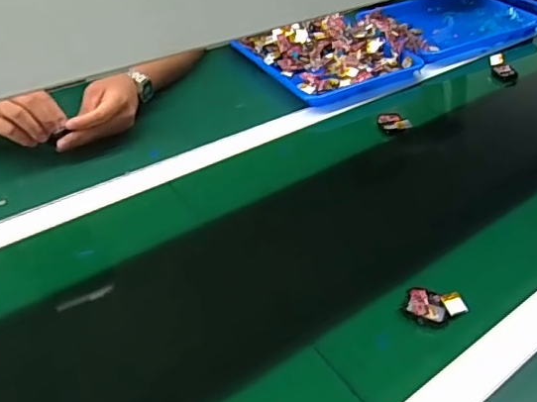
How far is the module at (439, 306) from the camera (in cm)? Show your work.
Edge pixels: (403, 302), (468, 311)
Real size ≈ 6.5 cm
Apparent size = √((468 − 403)² + (311 − 302)²) = 66 px
Focal length ≈ 560 px
Distance = focal length × real size / apparent size = 560 × 6.5 / 66 = 55.2 cm
